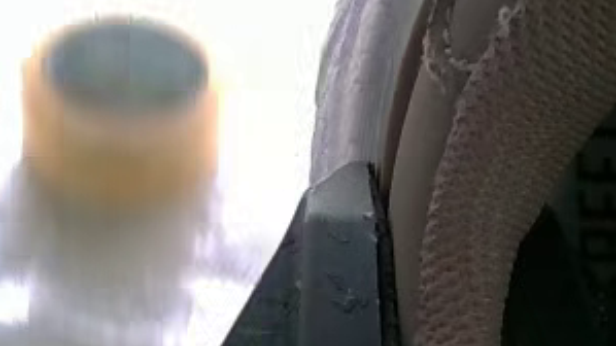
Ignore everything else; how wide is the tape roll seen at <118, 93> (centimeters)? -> Just about 9.2 cm.
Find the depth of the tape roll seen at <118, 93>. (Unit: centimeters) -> Around 38.0 cm.
